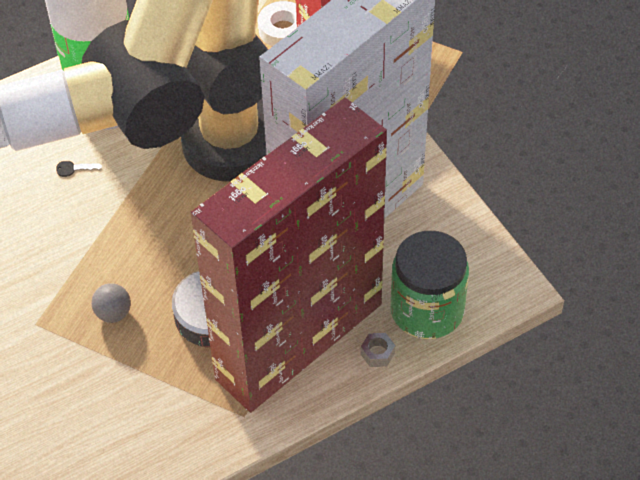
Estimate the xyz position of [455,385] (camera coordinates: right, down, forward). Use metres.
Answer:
(0.220, 0.237, 2.427)

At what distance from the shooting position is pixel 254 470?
1.543 m

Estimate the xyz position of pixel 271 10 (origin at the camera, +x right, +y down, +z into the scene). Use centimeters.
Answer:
(-6.1, -28.8, 187.2)

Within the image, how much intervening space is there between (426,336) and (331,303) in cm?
12.6

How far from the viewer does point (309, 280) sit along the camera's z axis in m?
1.469

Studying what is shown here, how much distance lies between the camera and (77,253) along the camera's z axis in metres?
1.687

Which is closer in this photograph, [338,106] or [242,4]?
[338,106]

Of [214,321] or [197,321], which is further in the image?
[197,321]

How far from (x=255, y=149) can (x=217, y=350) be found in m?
0.298

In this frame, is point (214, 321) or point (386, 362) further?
point (386, 362)

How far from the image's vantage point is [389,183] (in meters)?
1.659

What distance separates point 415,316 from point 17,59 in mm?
1508

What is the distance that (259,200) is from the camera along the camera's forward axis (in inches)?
52.97

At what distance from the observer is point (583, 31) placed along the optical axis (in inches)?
113.02

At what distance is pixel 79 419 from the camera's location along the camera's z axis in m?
1.564

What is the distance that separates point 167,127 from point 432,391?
1.062 metres

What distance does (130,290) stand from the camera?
5.432 ft
